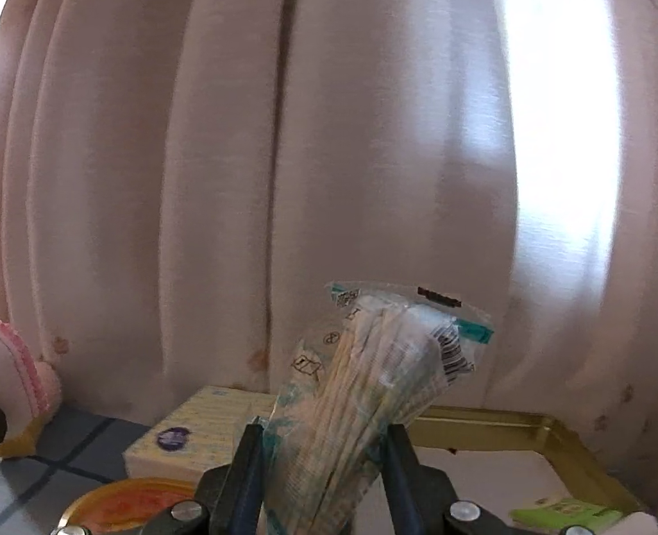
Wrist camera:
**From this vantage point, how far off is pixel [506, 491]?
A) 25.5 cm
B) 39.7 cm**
A)

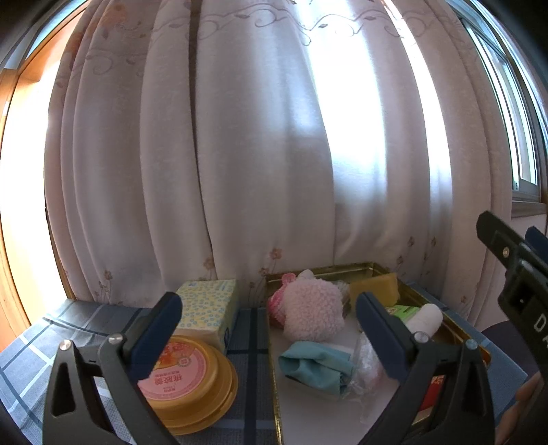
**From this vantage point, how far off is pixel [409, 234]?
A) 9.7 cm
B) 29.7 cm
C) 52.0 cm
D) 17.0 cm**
B)

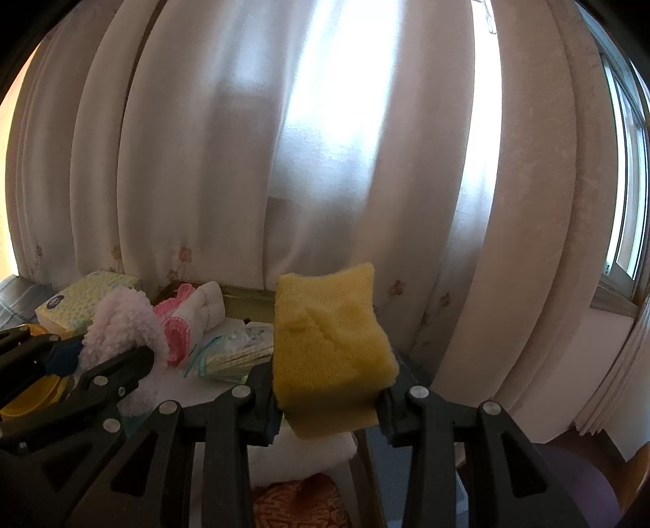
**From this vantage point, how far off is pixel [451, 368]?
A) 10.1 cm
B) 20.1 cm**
B)

